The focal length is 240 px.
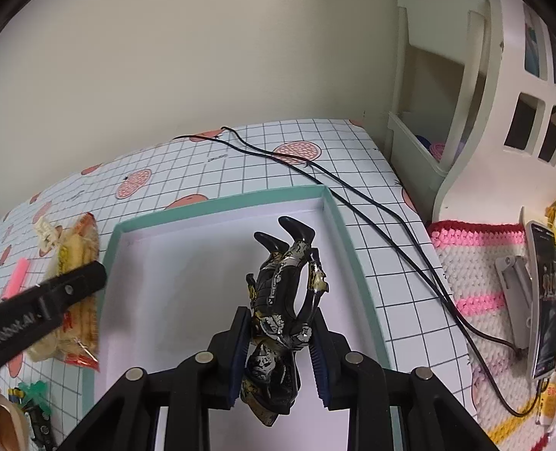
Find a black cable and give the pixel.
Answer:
(386, 211)

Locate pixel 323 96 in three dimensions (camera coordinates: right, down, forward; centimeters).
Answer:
(8.7, -25.3, 40.2)

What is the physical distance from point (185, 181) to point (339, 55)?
0.350m

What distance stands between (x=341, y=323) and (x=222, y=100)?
42.6cm

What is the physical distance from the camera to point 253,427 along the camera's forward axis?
0.115 metres

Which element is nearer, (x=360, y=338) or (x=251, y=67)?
(x=360, y=338)

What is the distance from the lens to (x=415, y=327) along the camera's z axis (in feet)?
0.504

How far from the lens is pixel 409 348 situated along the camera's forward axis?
14.3 centimetres

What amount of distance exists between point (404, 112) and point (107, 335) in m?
0.591

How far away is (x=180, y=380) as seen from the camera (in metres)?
0.058

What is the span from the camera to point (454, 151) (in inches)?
9.23

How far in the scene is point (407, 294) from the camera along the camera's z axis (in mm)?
174

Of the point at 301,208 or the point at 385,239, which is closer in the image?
the point at 385,239

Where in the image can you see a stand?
(517, 304)

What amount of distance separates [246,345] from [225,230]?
154 millimetres

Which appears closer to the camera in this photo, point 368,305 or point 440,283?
point 368,305

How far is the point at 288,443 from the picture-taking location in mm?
105

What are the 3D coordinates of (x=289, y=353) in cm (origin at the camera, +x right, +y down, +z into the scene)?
(0.5, 5.7, 9.4)

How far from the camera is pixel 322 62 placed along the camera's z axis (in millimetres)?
350
